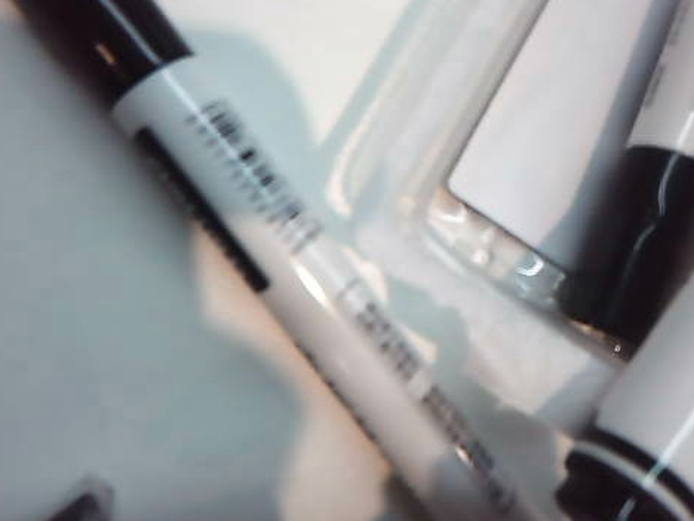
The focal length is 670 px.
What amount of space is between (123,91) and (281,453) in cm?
6.0

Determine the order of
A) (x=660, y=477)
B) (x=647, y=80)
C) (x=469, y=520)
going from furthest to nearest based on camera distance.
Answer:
(x=647, y=80), (x=469, y=520), (x=660, y=477)

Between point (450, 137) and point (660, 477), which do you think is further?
point (450, 137)

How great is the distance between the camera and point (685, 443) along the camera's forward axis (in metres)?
0.077

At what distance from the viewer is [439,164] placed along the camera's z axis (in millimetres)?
114

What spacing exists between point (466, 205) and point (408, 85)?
0.89 inches

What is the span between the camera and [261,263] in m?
0.095

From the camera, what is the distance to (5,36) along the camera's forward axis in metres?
0.101

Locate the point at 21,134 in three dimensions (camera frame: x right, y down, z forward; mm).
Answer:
(-47, -18, 102)

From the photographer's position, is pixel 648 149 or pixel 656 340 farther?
pixel 648 149

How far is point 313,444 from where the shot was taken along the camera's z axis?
0.112 m

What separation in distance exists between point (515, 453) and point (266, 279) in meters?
0.058

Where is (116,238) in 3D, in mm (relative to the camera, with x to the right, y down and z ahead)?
(-35, -3, 105)

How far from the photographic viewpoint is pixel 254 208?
0.094m

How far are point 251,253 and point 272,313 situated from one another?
0.010m

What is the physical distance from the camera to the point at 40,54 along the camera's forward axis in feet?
0.333

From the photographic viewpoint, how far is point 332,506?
4.48 inches

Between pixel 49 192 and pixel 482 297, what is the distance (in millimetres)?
71

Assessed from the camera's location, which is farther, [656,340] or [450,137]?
[450,137]

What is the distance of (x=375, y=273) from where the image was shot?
11.3cm

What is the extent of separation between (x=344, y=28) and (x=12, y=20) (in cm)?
4.9

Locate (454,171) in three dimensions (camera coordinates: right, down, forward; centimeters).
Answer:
(1.9, -1.5, 11.5)

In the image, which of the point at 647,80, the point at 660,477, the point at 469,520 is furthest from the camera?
the point at 647,80
